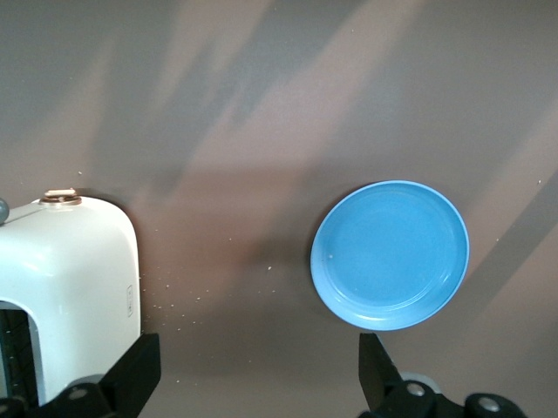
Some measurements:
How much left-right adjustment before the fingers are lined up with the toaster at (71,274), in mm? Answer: 168 to the left
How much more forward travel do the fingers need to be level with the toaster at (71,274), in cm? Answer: 11.8
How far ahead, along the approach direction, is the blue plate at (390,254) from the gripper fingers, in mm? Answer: 276
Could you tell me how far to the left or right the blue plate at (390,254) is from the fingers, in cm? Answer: 15.1 to the right
